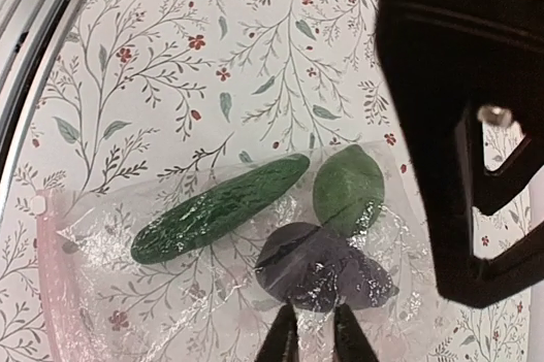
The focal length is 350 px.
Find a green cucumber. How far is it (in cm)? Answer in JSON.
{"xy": [209, 216], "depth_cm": 26.5}
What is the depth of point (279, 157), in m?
0.35
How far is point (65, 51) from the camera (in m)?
0.28
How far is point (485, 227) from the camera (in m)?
0.46
